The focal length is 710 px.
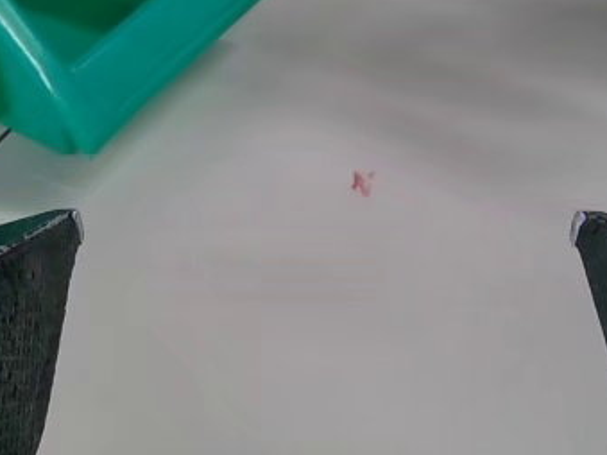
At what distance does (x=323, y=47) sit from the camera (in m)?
0.31

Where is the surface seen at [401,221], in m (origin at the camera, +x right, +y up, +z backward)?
(0.034, 0.002, -0.249)

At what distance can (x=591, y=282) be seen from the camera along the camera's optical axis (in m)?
0.10

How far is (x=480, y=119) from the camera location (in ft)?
0.94

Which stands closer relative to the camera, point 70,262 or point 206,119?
point 70,262

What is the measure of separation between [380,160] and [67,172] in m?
0.12

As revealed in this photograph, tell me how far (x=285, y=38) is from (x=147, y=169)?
96 millimetres

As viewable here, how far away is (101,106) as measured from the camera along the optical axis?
0.23 meters

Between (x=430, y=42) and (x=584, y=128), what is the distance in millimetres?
77

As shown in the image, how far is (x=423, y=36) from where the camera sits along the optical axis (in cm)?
31.9

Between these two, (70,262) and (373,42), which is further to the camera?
(373,42)

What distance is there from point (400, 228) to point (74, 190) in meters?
0.12

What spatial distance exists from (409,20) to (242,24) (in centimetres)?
7.7

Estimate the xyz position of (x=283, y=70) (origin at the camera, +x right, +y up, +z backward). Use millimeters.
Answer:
(-9, 67, -298)

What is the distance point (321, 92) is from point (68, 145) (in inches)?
4.19

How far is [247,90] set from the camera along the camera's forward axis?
289mm

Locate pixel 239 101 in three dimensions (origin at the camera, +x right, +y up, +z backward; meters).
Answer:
(-0.026, 0.052, -0.285)

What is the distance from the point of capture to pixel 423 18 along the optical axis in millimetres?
328

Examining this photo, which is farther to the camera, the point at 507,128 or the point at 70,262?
the point at 507,128

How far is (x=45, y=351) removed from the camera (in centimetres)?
8.6

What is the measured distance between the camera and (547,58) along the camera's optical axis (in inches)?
12.42
